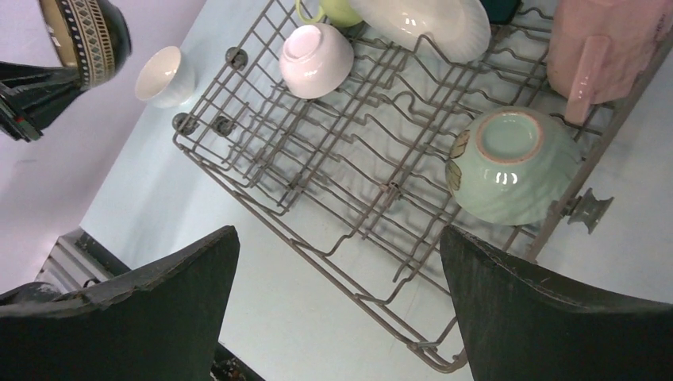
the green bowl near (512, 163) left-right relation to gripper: right
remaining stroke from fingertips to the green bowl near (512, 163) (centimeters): 11
